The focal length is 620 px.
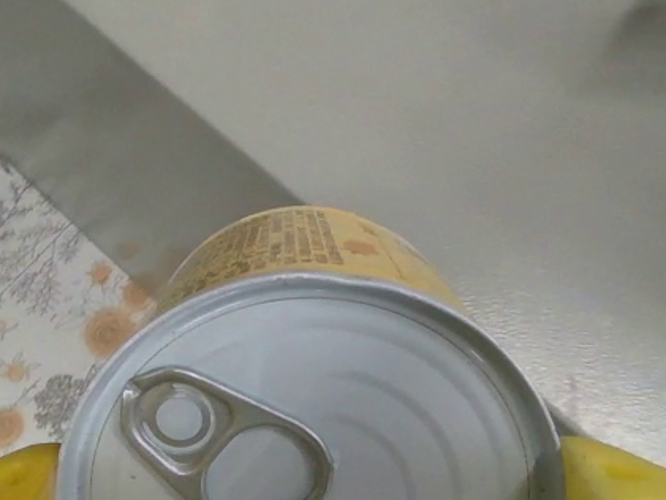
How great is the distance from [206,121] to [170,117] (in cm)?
2.4

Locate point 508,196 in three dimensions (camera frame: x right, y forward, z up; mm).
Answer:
(57, 204, 17)

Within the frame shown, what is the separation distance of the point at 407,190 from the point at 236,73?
0.069m

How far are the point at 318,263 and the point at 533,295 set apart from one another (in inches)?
4.84

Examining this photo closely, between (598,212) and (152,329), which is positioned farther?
(598,212)

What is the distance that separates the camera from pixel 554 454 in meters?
0.088

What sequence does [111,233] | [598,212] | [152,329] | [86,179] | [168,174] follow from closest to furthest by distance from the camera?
[152,329], [598,212], [168,174], [86,179], [111,233]

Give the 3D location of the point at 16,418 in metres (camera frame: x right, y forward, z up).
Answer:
(-0.248, 0.468, -0.132)

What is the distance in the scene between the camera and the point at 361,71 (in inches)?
8.41

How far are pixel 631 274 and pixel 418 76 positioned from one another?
0.096 metres

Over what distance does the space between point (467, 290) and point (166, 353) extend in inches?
4.83

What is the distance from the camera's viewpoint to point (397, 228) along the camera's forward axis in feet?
0.632

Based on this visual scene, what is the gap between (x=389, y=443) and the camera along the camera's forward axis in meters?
0.087

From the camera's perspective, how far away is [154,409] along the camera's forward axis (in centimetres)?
8.4

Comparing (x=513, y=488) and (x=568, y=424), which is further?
(x=568, y=424)

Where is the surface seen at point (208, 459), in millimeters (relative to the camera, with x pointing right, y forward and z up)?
(-18, 85, -29)

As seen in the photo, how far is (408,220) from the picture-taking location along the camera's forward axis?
0.195 meters

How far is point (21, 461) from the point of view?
8.4 centimetres

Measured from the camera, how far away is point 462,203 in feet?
0.656

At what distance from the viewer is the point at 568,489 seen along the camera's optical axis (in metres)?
0.084

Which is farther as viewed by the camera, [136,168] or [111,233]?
[111,233]

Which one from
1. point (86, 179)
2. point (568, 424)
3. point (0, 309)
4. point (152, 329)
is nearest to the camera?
point (152, 329)

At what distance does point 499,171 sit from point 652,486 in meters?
0.143
